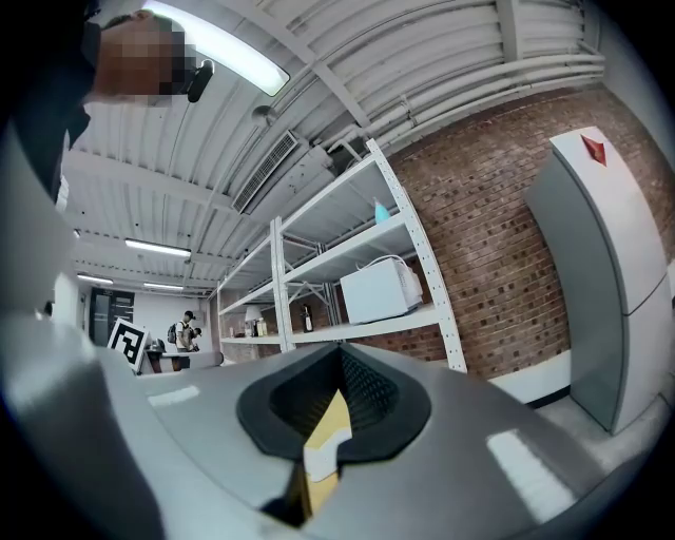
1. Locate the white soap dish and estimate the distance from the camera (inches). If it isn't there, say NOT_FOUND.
NOT_FOUND
2. The pale blue bottle — depth (inches)? Leave out the unit. If it isn't there, say NOT_FOUND.
29.5
